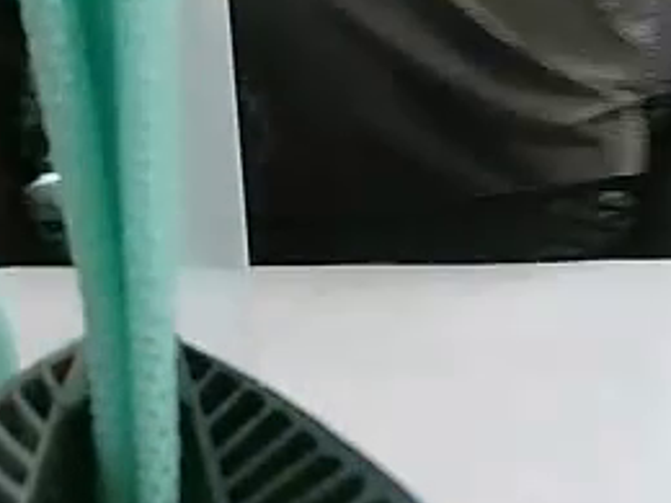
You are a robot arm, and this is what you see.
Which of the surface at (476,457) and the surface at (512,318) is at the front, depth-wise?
the surface at (476,457)
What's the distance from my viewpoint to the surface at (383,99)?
roughly 75.9 cm
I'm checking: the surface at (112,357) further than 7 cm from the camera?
yes
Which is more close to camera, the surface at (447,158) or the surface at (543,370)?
the surface at (543,370)
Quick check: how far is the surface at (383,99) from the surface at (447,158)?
roughly 6.3 cm
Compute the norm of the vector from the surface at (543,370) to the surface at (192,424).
roughly 42.0 cm
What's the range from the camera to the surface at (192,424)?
roughly 11.6 cm
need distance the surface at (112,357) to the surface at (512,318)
roughly 45.1 cm
